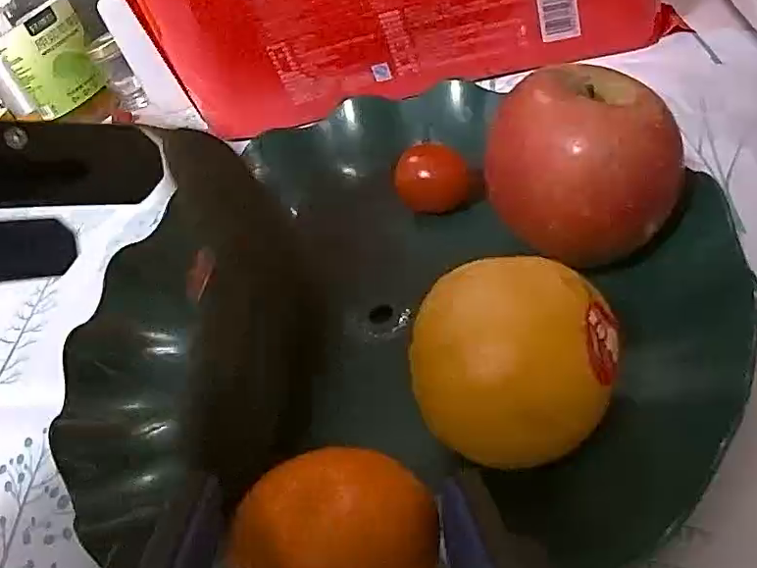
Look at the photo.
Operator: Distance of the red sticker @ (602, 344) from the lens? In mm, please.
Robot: roughly 128mm
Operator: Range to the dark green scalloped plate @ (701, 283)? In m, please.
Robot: roughly 0.155m
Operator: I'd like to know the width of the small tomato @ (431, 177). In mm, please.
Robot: roughly 29mm
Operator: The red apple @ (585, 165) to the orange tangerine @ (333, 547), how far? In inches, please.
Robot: roughly 4.8in
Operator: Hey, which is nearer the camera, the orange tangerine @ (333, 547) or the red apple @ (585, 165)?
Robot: the orange tangerine
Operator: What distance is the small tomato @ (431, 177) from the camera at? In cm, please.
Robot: roughly 22.0cm
